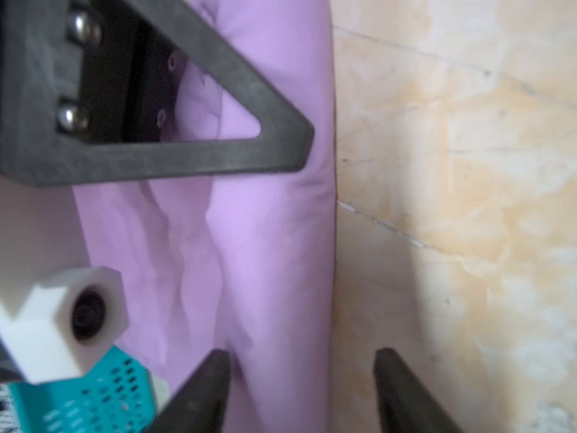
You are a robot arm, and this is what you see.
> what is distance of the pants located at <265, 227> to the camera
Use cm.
8
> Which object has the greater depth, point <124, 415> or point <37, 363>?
point <124, 415>
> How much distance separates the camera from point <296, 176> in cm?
9
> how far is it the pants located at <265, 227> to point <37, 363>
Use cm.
9
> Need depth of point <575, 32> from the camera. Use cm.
6
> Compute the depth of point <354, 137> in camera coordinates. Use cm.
10
